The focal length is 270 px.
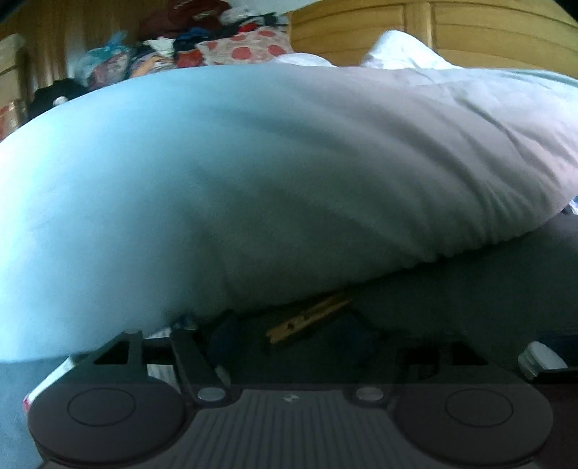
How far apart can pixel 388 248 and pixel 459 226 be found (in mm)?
70

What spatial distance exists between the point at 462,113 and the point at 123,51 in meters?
1.565

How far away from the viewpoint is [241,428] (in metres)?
0.049

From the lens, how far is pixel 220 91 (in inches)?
6.60

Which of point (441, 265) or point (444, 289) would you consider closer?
point (444, 289)

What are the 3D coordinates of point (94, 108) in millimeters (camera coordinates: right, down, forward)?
(-155, -109, 145)

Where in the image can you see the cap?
(538, 355)

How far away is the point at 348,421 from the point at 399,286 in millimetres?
135

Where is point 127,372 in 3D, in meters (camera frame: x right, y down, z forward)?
(-0.047, 0.035, 0.060)

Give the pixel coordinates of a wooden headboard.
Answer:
(469, 28)

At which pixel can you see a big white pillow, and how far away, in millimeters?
(252, 180), 161 millimeters

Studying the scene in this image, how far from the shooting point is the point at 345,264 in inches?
7.09

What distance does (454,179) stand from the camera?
18.8cm

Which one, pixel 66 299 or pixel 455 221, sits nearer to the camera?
pixel 66 299

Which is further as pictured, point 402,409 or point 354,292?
point 354,292

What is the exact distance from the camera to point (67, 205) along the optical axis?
5.15 inches

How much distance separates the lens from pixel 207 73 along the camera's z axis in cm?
17.5

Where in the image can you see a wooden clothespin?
[307, 319]

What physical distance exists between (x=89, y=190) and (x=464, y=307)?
0.246 metres

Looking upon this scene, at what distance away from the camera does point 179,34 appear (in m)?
1.001

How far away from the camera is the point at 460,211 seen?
19.0cm
